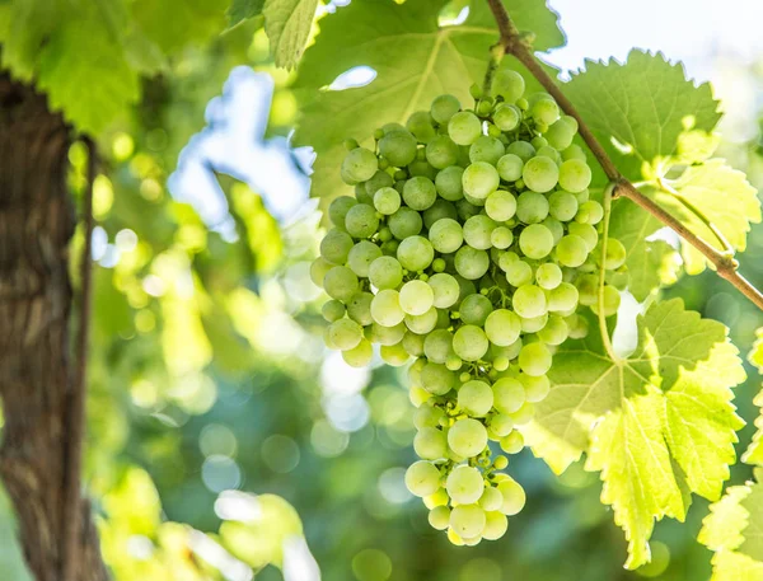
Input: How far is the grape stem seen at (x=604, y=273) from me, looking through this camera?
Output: 21 in.
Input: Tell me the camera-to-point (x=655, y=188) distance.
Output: 23 in.
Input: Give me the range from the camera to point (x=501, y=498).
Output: 19 in.
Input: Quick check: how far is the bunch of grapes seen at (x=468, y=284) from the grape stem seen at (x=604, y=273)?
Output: 3 in.
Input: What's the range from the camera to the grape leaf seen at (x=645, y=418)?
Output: 22 in.
